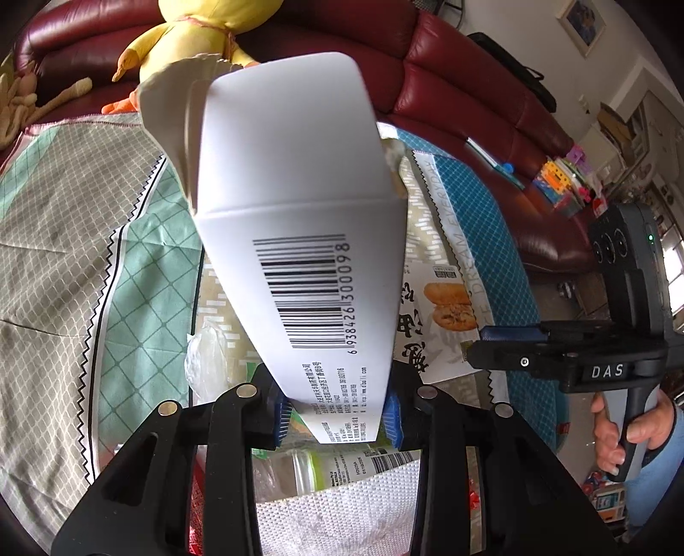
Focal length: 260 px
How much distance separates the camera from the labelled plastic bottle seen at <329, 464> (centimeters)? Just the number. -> 12.9
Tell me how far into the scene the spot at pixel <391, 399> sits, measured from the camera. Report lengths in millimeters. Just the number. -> 82
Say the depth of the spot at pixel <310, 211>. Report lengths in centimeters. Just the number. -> 4.1
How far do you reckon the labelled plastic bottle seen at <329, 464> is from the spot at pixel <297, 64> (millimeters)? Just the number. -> 178
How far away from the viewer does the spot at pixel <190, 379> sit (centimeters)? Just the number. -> 14.7
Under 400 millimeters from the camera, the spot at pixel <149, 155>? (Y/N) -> Y
